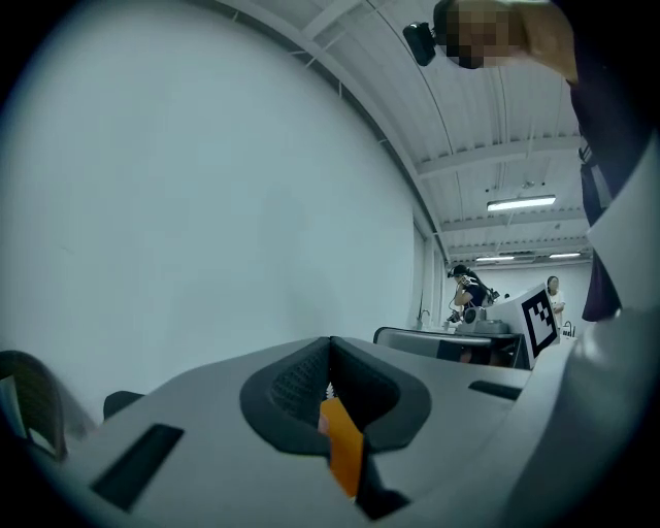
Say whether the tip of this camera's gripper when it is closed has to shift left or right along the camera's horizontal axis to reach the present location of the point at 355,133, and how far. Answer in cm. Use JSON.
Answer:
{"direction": "right", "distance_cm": 21.8}

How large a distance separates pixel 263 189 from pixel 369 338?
1.17 m

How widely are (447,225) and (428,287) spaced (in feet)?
5.01

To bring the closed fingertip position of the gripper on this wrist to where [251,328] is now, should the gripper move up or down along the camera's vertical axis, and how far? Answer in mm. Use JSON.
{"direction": "down", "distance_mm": 192}

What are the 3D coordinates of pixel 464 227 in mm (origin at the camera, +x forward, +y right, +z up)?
(2816, 3030, 778)

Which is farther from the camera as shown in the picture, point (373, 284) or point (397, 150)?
point (397, 150)

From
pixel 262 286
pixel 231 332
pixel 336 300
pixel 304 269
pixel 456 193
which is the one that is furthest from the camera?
pixel 456 193

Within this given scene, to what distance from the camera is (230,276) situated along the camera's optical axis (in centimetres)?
48.5

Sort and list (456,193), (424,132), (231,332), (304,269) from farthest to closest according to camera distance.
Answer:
(456,193) > (424,132) > (304,269) > (231,332)

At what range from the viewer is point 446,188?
6.875 ft

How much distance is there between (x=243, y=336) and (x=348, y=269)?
0.65 metres

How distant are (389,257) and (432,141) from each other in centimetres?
157.0

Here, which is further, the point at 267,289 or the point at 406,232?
the point at 406,232

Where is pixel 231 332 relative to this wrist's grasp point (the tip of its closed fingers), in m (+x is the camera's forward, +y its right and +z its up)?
(0.355, -0.347, -0.192)

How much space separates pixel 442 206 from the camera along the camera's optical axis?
2568 mm

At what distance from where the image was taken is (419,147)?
1.54 meters

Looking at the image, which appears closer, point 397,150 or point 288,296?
point 288,296

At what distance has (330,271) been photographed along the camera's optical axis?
0.83m

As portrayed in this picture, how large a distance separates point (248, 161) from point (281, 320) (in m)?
0.67

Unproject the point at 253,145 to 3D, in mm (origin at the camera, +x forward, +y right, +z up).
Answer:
(540, -326, 499)

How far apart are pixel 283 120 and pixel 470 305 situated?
2.43 meters

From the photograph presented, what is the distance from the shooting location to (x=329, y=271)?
82.4cm

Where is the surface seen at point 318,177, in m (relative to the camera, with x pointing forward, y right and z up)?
(0.799, -0.061, 0.465)

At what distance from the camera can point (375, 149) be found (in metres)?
1.39

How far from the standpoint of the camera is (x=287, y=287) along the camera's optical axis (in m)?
0.64

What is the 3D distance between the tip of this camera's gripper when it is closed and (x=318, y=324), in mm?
687

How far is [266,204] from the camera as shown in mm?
591
